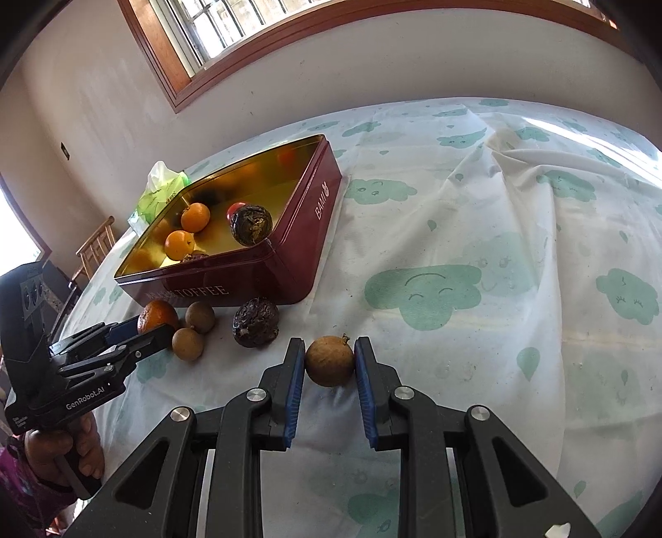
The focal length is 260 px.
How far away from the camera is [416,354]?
11.7 cm

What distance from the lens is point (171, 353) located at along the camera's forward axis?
0.176 metres

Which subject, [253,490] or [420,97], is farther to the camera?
[420,97]

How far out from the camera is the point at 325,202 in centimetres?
20.5

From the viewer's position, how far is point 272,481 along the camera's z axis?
94 millimetres

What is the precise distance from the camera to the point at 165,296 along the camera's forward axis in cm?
20.1

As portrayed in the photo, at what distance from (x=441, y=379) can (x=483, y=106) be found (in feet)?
1.504

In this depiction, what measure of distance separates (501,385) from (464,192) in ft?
0.481

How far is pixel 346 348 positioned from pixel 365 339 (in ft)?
0.034

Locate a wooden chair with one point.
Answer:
(97,244)

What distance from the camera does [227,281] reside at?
0.520ft

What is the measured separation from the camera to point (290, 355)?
104 mm

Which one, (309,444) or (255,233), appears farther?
(255,233)

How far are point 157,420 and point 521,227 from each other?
0.288m

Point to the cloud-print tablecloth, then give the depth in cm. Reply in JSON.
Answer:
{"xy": [496, 269], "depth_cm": 12.5}

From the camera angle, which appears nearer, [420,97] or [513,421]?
[513,421]

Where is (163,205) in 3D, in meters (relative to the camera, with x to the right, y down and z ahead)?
(-0.306, -0.140, 0.380)

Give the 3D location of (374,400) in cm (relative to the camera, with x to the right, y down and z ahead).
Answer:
(1.4, 3.8, 7.5)

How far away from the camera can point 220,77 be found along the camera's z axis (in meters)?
0.543
